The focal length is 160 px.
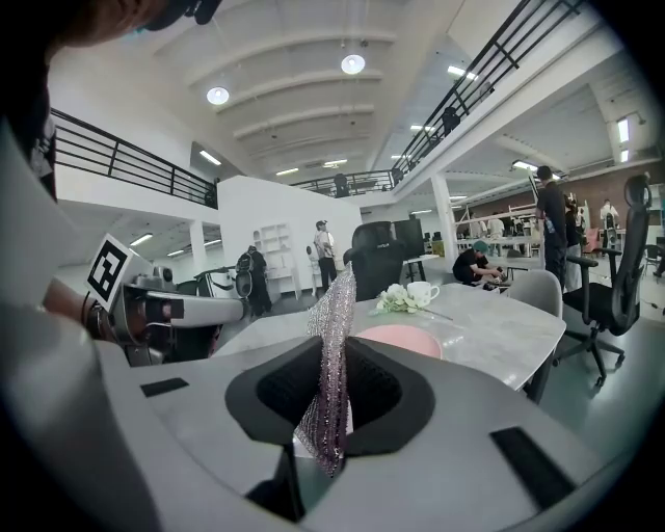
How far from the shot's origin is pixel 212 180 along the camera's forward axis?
3.78m

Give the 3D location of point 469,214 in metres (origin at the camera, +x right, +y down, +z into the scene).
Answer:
(2.902, -0.993, 2.716)

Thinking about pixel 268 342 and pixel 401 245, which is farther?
pixel 401 245

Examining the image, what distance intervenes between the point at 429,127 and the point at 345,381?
15.840 feet

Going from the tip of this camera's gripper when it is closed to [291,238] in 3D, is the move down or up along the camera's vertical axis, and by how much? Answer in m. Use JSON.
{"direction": "up", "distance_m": 0.603}

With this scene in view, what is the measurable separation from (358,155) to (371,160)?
46.3 centimetres

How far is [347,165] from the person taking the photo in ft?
16.01

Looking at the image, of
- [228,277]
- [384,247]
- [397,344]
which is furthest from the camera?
[228,277]

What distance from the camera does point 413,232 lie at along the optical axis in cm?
184.4

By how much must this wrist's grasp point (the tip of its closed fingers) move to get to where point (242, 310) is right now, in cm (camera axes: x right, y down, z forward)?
(-9.2, 0.0, 4.6)

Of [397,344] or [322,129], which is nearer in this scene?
[397,344]

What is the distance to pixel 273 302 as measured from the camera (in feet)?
11.91

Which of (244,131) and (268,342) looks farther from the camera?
(244,131)

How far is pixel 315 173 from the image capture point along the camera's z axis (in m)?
4.86

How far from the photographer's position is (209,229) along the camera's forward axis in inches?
146.44

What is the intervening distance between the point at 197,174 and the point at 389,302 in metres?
5.46

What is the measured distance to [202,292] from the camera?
282.3 cm

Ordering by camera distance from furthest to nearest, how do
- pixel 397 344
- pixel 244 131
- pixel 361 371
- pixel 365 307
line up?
pixel 244 131, pixel 365 307, pixel 397 344, pixel 361 371

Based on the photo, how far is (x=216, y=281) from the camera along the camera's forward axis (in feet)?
9.67

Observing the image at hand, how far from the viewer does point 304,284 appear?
3.85 metres

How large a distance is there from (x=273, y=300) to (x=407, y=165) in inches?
209.89

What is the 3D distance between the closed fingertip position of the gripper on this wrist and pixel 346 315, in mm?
21

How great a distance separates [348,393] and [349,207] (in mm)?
4133

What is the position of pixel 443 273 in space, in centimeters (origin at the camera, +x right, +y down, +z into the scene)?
(242.3, 29.2, 310.1)

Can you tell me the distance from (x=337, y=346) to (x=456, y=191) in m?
5.27

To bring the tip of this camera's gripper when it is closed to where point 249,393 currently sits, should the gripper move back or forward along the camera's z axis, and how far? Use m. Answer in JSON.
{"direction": "back", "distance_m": 0.062}

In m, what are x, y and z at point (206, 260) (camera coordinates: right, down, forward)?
(-3.107, -0.010, 3.230)
